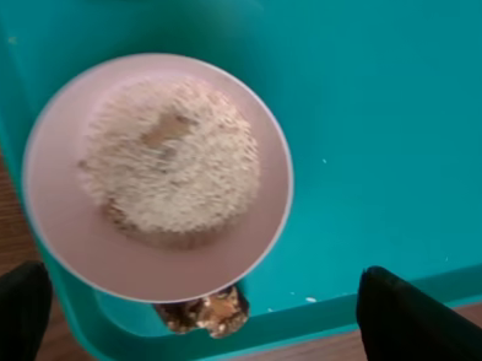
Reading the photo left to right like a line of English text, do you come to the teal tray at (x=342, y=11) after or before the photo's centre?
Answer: after
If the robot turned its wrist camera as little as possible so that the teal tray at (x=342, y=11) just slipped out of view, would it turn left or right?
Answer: left
